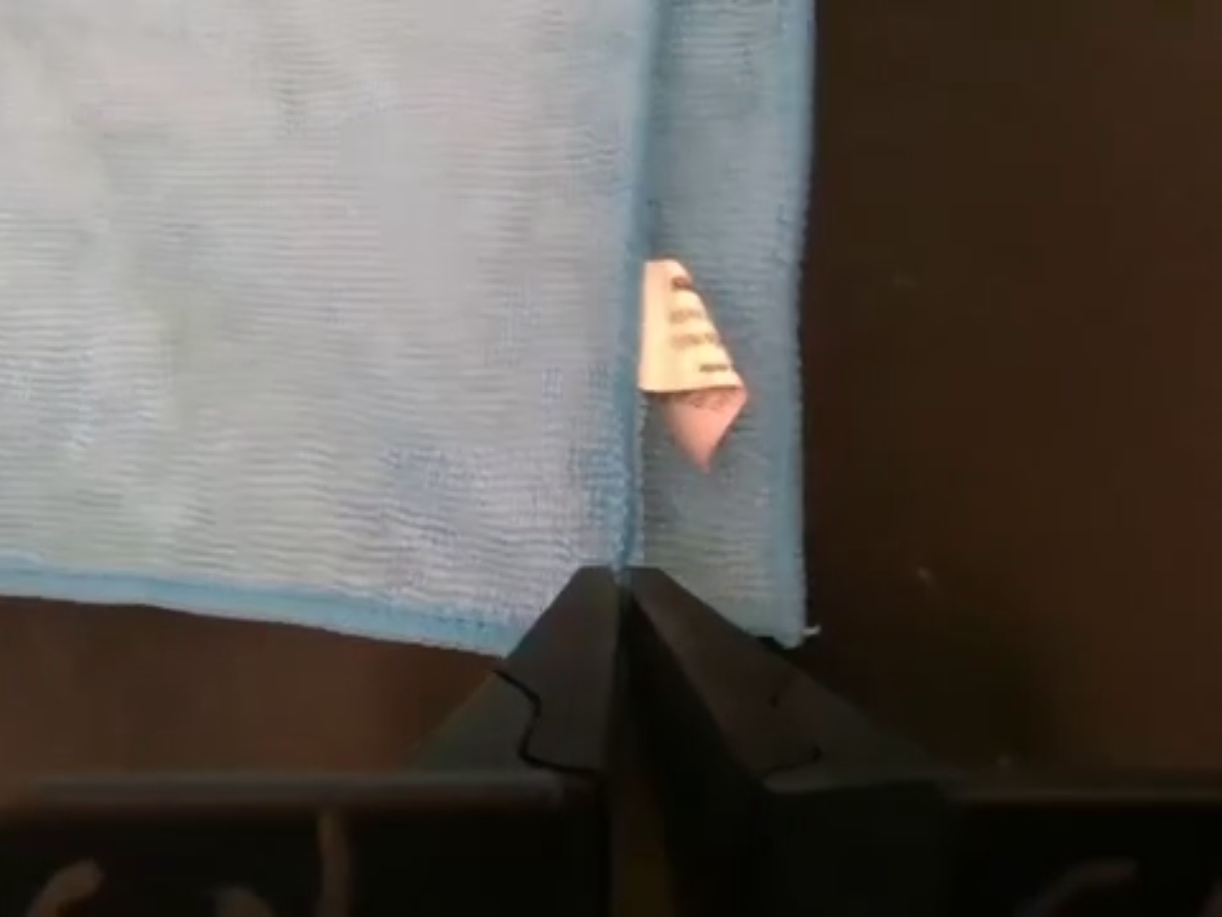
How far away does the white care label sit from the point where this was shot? Estimated at 0.13 metres.
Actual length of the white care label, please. Somewhere around 0.03 metres.
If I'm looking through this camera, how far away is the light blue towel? I'd say 0.14 metres.
